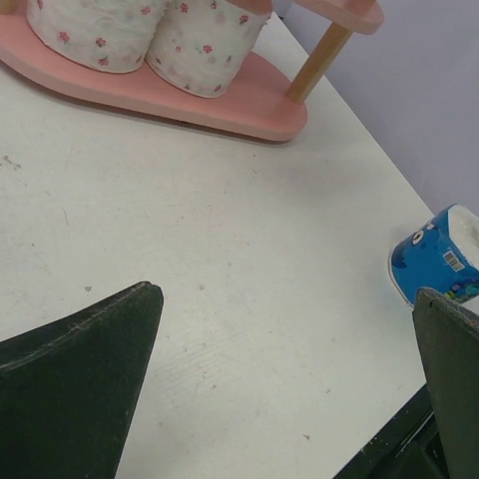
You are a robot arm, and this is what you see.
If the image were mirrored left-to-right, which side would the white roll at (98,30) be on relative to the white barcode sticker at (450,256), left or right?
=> Right.
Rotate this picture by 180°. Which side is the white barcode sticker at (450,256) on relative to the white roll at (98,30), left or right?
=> Left.
